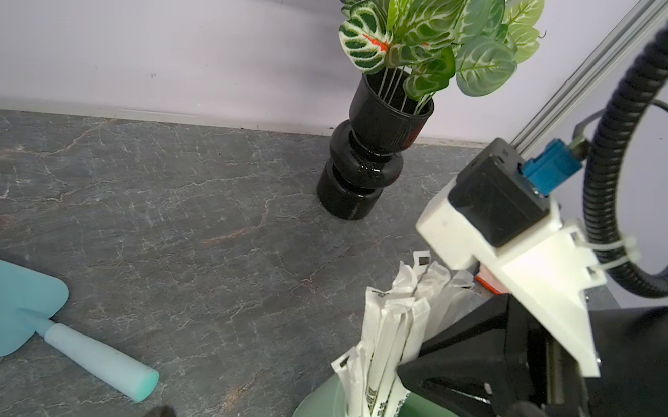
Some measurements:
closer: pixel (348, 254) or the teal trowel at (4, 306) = The teal trowel at (4, 306)
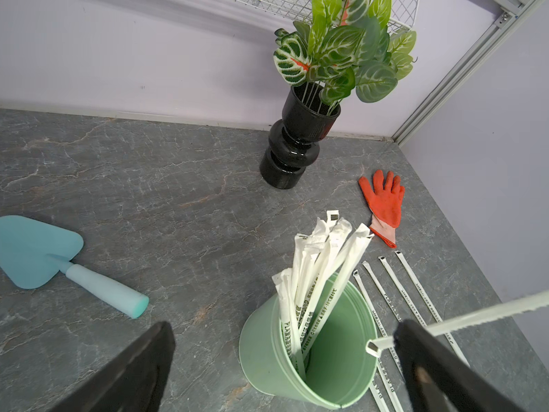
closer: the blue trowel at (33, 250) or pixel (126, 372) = Pixel (126, 372)
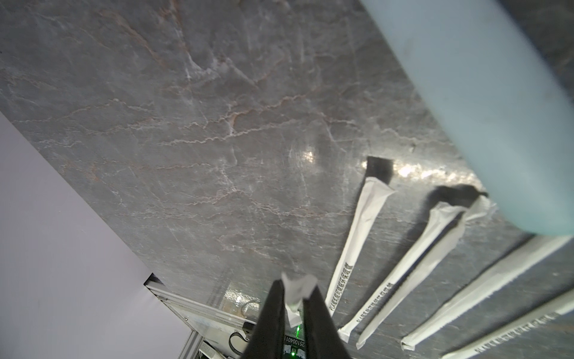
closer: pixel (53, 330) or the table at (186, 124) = The table at (186, 124)
